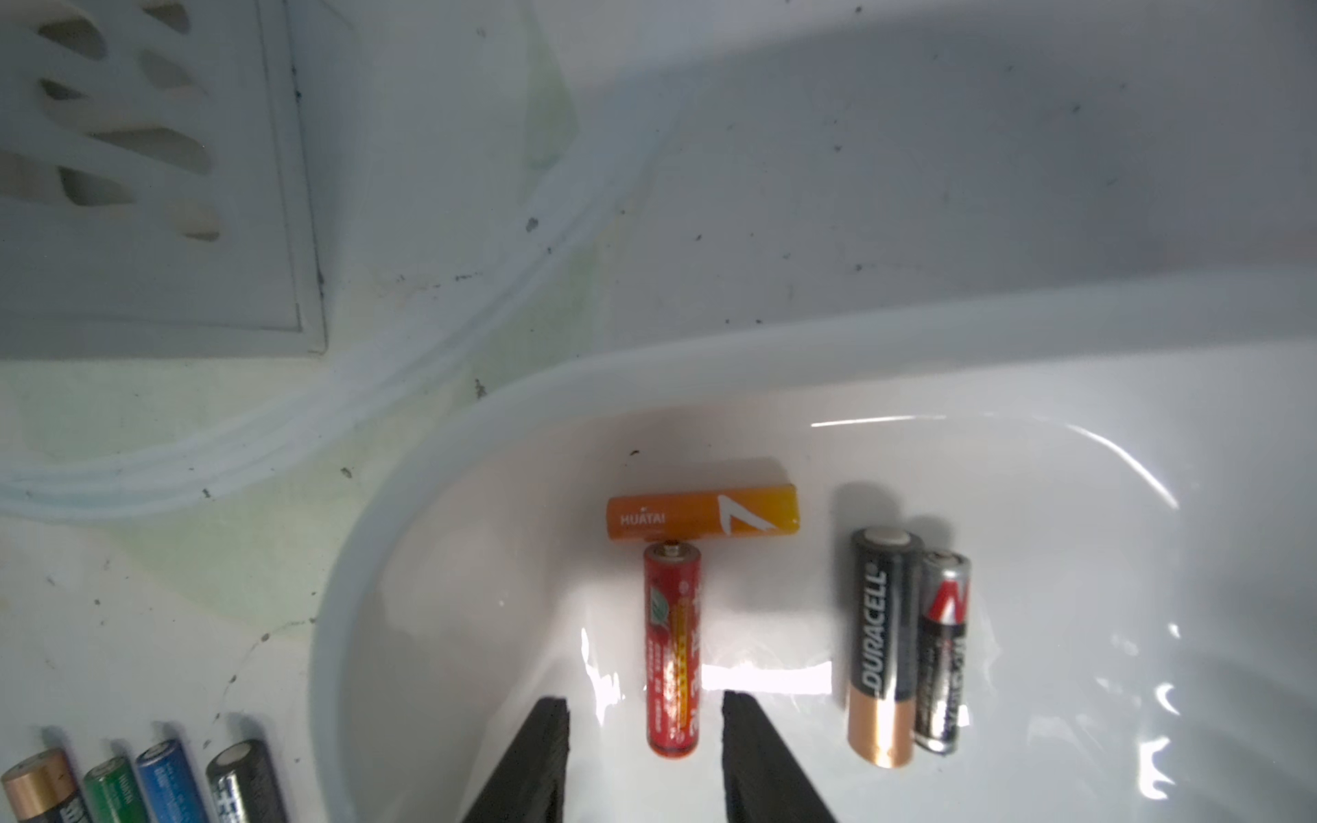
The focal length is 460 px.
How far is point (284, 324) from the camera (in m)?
0.115
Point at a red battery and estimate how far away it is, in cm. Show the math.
Location: (669, 558)
Edges: (672, 541), (672, 757)
Span in the image = 757 − 541 = 216 px
Real span ≈ 5.1 cm
Depth = focal length × real span ÷ span in the image = 460 × 5.1 ÷ 216 = 10.9 cm
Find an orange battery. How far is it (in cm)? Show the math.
Location: (729, 512)
Edges: (606, 522), (798, 509)
Span in the image = √((798 − 606)² + (522 − 509)²) = 192 px
Real span ≈ 4.5 cm
Depth = focal length × real span ÷ span in the image = 460 × 4.5 ÷ 192 = 10.8 cm
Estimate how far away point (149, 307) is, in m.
0.090
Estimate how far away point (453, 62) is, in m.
0.104
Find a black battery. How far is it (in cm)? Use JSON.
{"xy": [240, 773], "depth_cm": 14.7}
